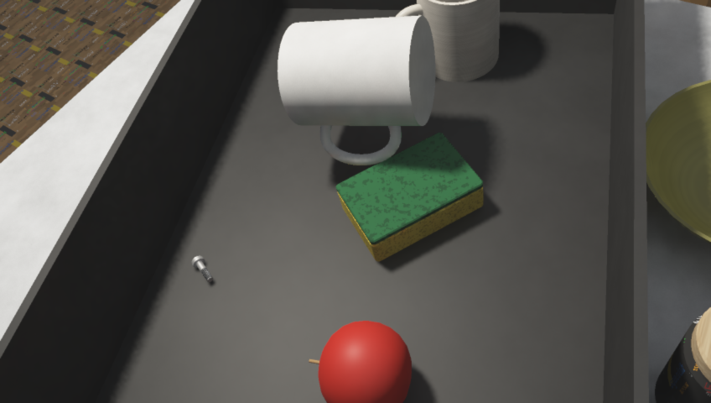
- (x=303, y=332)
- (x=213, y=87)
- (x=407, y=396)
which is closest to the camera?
(x=407, y=396)

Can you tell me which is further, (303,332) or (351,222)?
(351,222)

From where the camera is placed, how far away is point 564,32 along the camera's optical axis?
663 mm

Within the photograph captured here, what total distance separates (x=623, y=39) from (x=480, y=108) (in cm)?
14.1

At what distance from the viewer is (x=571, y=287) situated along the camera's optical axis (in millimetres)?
499

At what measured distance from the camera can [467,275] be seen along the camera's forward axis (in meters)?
0.52

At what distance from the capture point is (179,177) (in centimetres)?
60.0

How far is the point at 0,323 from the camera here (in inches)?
22.66

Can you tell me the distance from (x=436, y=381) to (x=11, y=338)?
0.30m

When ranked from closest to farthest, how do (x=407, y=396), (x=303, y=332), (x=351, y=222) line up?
(x=407, y=396), (x=303, y=332), (x=351, y=222)

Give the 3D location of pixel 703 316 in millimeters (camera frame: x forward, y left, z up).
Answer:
(366, -202, -67)

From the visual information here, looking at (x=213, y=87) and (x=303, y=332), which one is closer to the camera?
(x=303, y=332)

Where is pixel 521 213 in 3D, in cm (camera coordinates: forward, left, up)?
(54.6, -14.3, -1.1)

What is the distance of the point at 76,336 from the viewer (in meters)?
0.48

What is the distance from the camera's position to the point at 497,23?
24.22 inches

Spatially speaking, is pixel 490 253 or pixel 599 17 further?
pixel 599 17

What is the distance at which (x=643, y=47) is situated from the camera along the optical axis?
474 millimetres

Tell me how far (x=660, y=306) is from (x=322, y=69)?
0.32 meters

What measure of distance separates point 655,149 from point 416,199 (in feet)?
0.68

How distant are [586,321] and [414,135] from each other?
23.8 cm

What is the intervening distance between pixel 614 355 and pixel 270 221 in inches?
12.34

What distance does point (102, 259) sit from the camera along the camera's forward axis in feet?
1.65

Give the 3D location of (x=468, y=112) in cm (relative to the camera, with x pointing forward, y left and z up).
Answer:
(62.2, -11.1, 8.8)
